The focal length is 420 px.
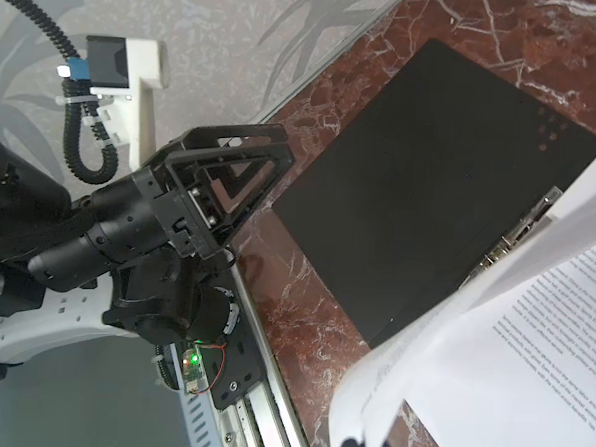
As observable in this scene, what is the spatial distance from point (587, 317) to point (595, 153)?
6.13 inches

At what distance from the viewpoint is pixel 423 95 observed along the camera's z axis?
51.5cm

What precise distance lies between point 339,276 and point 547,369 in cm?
23.2

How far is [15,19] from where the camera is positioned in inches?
22.05

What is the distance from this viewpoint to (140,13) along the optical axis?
59.4 cm

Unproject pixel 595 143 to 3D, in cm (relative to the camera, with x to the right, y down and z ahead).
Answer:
(29.9, -7.5, 37.9)

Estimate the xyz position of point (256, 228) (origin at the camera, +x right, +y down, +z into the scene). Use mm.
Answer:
(-51, 7, 588)

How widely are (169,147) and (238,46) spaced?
0.379 m

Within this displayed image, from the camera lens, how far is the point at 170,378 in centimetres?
56.5

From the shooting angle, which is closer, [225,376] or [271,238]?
[225,376]

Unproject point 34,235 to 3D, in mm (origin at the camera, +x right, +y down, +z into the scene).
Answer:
(-169, 7, 304)

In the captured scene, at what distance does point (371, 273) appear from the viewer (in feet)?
1.521

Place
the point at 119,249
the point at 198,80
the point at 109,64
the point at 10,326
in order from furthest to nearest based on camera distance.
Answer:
the point at 198,80 → the point at 10,326 → the point at 119,249 → the point at 109,64

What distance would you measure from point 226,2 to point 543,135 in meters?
0.462

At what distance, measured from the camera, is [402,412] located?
1.292 feet

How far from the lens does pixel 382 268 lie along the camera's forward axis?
1.505 ft

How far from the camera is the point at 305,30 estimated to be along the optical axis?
68.0 centimetres

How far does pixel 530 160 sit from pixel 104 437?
2.005ft

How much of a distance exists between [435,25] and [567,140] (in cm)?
24.9

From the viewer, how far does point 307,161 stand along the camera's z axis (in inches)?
22.90

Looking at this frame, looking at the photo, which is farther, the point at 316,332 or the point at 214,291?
the point at 214,291

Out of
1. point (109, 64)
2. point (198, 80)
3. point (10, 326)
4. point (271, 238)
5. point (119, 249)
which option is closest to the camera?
point (109, 64)

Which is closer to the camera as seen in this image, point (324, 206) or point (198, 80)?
point (324, 206)
